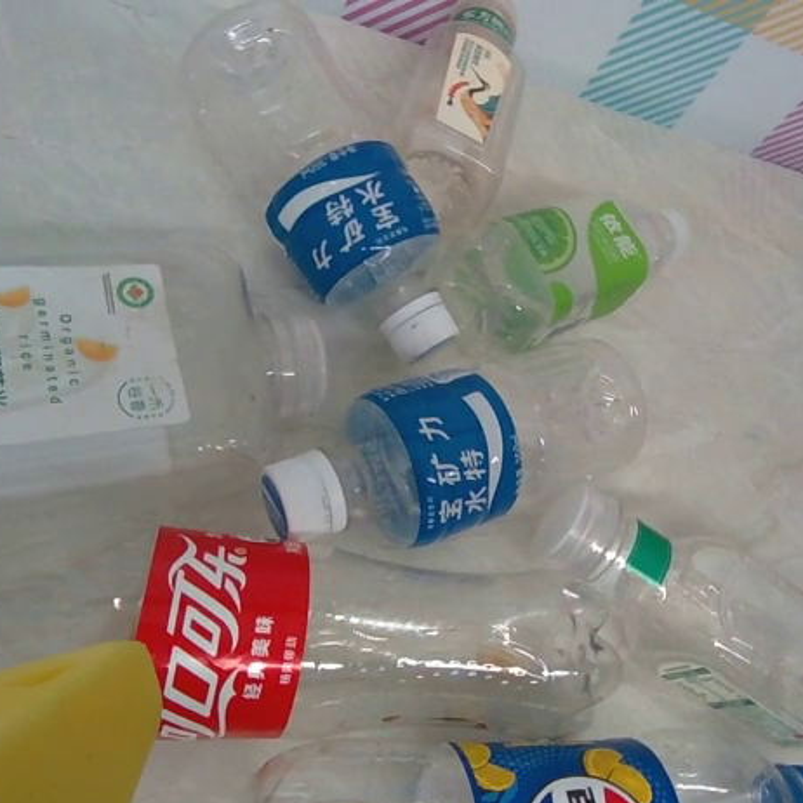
Question: Estimate the distance between the camera and the red-label bottle located at <383, 635>. Report lengths in cm.
Answer: It's roughly 22 centimeters from the lens.

Question: Verify: TCP axis passes within 5 centimeters of the red-label bottle located at <383, 635>.
Answer: No.

